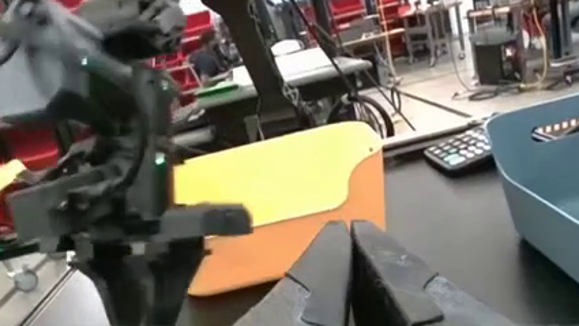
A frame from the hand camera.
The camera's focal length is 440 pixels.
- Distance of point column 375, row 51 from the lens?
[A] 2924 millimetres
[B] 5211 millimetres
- [B] 5211 millimetres
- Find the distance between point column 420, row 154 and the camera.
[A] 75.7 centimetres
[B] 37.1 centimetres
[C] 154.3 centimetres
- [A] 75.7 centimetres
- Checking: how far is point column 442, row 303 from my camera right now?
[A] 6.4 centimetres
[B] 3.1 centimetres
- [A] 6.4 centimetres
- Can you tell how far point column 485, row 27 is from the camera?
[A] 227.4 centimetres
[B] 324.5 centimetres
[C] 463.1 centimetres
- [C] 463.1 centimetres
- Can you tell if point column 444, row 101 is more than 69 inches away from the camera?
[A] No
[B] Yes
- [B] Yes
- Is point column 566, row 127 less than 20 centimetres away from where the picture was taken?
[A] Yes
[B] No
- [B] No
